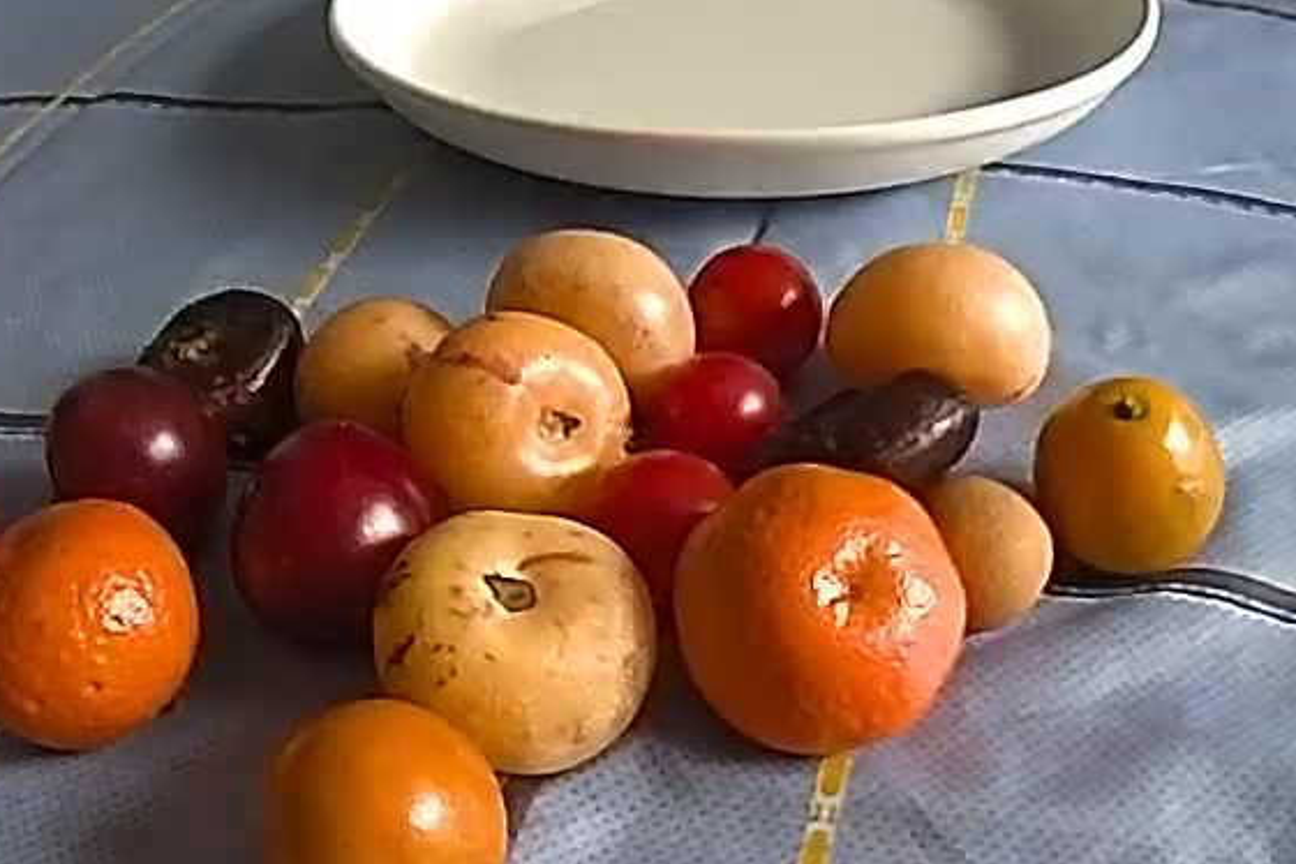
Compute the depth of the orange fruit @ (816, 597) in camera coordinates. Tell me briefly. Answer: Close to 22.5 cm.
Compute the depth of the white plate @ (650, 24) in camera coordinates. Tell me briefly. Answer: Close to 46.7 cm.
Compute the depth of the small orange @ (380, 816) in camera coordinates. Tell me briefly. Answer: Close to 20.0 cm.
